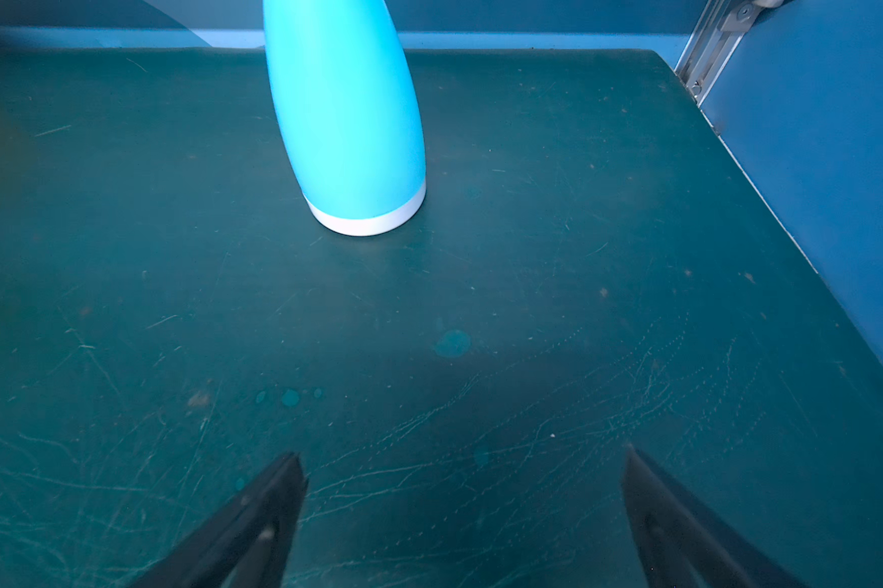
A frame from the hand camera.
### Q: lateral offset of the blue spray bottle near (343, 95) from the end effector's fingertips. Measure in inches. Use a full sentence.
The off-center distance of the blue spray bottle near (343, 95) from the gripper centerline is 2.2 in left.

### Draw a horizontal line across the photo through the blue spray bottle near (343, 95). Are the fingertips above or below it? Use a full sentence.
The fingertips appear below the blue spray bottle near (343, 95) in the photo.

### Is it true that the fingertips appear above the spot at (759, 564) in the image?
Yes.

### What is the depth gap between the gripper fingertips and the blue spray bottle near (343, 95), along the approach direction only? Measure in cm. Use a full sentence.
The remaining forward travel before the fingers are even with the blue spray bottle near (343, 95) is 12.4 cm.

